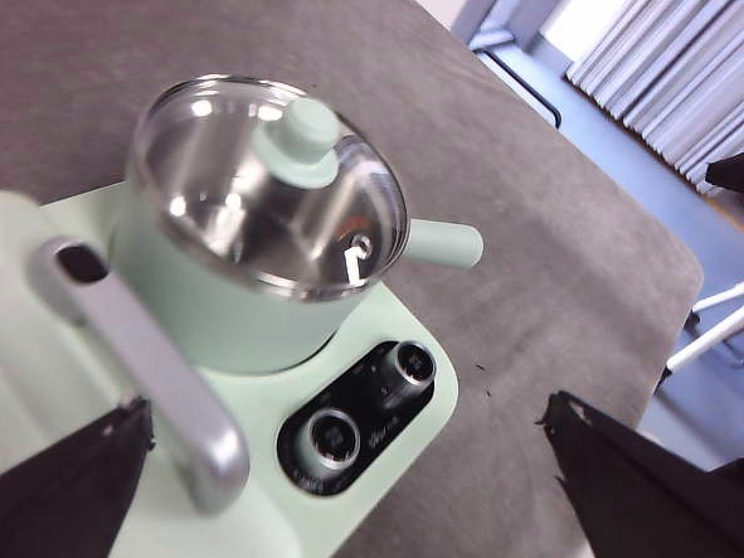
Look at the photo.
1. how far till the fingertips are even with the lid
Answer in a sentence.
The lid lies ahead of the gripper tips, along the gripper axis, by 0.193 m.
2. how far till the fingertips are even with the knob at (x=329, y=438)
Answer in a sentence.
The knob at (x=329, y=438) lies ahead of the gripper tips, along the gripper axis, by 0.160 m.
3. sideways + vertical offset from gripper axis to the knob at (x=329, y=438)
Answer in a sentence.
The alignment correction needed for the knob at (x=329, y=438) in the gripper's frame is 0.013 m left and 0.125 m down.
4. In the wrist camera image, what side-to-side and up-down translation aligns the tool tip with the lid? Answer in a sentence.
Aiming the tool tip at the lid without moving forward requires 0.049 m left and 0.013 m up.
